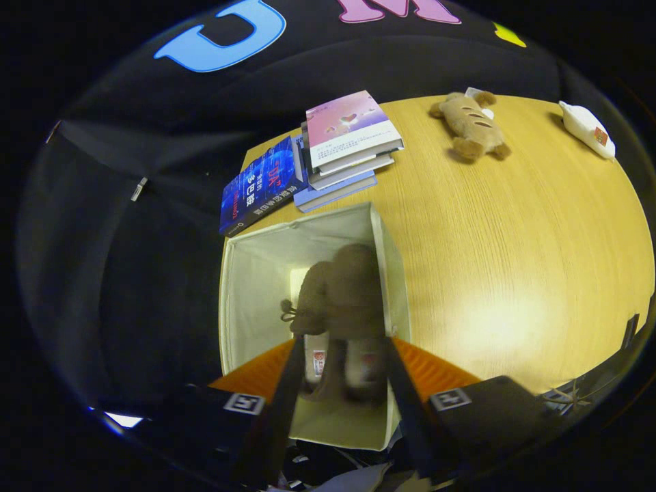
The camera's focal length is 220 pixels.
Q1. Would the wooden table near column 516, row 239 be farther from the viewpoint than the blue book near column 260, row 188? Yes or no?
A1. No

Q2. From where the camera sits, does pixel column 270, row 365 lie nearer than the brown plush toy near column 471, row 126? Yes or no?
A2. Yes

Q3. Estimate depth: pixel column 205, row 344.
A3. 0.792 m

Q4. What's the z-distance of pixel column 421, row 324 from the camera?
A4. 0.298 m

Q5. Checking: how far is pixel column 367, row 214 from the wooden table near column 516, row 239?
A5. 0.261 m

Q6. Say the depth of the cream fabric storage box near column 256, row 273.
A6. 0.316 m

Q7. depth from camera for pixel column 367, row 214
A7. 0.220 m

